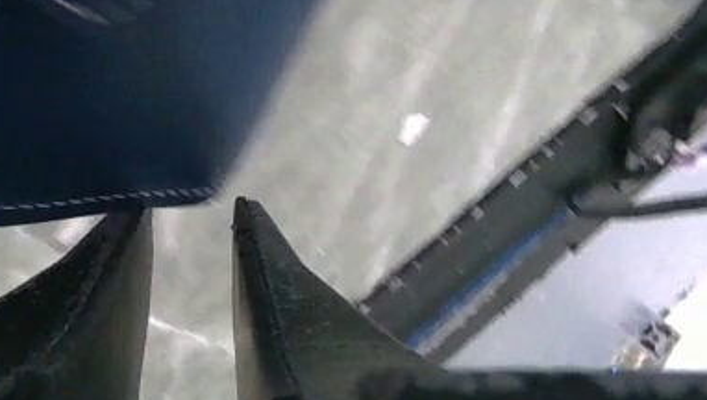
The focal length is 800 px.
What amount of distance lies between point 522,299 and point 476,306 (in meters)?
0.053

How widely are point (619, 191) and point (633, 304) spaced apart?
11.97 inches

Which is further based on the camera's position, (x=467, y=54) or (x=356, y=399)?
(x=467, y=54)

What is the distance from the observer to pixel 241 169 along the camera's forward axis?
0.623 ft

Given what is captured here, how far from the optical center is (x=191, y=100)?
0.123m

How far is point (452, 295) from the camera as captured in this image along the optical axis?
0.349 m

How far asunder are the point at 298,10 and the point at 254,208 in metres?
0.034

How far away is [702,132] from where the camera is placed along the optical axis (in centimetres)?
38.6

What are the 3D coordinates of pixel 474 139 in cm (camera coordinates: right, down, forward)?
(3.8, -2.0, 26.7)

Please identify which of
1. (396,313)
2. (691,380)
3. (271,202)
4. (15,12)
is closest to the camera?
(691,380)

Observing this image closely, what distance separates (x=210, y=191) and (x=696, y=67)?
0.863 feet

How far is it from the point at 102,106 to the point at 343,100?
97 millimetres

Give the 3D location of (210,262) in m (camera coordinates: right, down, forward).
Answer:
(-0.038, 0.016, 0.207)

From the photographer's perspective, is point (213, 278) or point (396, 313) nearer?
point (213, 278)

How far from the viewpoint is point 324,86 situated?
19.0 centimetres

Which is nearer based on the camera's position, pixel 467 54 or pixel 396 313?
pixel 467 54

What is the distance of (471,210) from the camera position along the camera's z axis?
1.017ft

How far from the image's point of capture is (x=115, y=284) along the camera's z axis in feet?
0.325

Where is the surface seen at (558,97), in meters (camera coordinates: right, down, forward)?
(0.070, -0.037, 0.292)

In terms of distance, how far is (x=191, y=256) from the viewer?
0.199 meters

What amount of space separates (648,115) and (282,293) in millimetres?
281

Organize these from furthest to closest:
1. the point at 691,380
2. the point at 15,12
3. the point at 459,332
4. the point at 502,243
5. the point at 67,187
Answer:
the point at 459,332
the point at 502,243
the point at 67,187
the point at 15,12
the point at 691,380

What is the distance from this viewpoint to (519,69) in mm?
256
